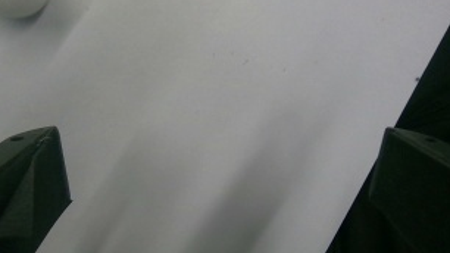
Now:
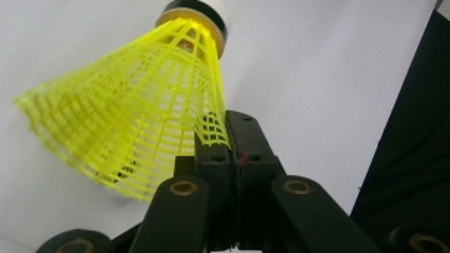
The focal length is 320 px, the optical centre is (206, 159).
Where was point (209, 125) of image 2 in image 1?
moved
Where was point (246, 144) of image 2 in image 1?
on the gripper
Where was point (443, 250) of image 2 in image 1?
on the gripper
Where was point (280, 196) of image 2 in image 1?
on the gripper
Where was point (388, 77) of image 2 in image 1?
out of view
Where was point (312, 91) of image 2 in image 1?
out of view
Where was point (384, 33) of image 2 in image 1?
out of view
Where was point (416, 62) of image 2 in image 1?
out of view
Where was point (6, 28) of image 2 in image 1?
out of view
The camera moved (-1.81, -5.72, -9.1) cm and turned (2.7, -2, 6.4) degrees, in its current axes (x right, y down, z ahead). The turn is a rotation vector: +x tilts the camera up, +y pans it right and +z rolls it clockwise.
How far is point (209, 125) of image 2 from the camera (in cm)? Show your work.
In image 1: it moved, so can't triangulate
Depth ≈ 10.4 cm
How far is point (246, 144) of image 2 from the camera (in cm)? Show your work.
In image 1: it moves with the camera, so can't triangulate
Depth ≈ 9.8 cm
